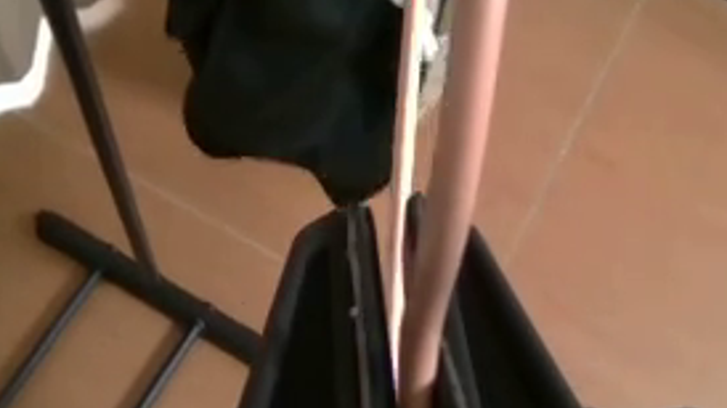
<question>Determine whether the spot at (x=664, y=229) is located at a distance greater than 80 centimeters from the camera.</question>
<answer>yes</answer>
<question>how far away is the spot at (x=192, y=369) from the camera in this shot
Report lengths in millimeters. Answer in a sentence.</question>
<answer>The spot at (x=192, y=369) is at a depth of 1160 millimeters.</answer>
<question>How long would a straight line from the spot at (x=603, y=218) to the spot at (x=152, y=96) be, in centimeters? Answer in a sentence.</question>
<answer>distance from the spot at (x=603, y=218) to the spot at (x=152, y=96) is roughly 72.4 centimeters</answer>
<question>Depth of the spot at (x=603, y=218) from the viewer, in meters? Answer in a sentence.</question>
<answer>The estimated depth of the spot at (x=603, y=218) from the camera is 1.358 meters.</answer>
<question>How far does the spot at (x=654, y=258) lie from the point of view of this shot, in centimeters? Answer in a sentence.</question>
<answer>From the viewpoint of this photo, the spot at (x=654, y=258) is 133.5 centimeters away.</answer>
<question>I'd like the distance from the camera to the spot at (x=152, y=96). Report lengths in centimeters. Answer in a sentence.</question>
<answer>From the lens, the spot at (x=152, y=96) is about 134.0 centimeters away.</answer>
